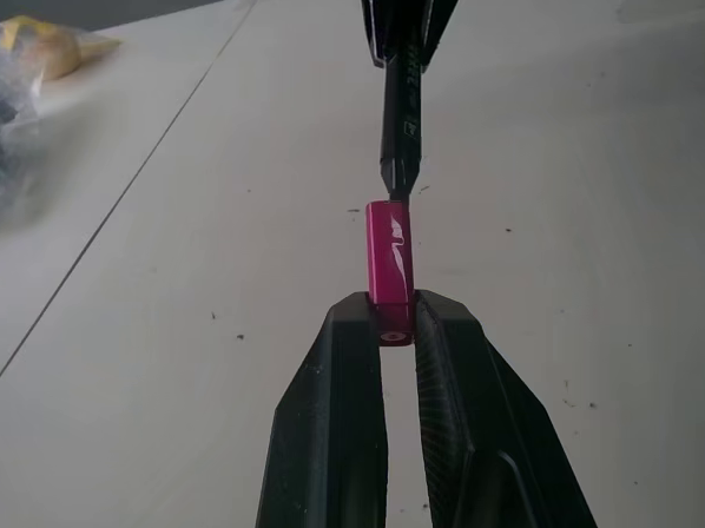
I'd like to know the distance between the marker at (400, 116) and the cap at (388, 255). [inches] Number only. 1.6
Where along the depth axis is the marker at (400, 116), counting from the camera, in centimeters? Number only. 12.2
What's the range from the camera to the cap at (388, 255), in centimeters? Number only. 10.4
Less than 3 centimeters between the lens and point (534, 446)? no
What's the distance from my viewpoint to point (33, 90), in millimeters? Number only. 450
